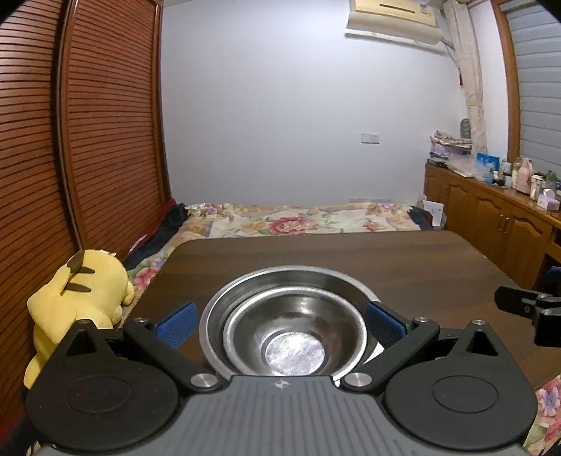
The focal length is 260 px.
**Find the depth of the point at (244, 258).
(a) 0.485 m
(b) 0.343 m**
a

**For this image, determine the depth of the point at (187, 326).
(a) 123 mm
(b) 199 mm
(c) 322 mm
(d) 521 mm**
a

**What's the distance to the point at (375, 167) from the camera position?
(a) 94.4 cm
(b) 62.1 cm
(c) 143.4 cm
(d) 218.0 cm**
d

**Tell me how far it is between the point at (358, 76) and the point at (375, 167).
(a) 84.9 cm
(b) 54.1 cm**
a

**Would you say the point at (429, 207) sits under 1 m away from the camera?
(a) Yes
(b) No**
b

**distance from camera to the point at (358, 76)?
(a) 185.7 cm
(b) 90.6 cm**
a

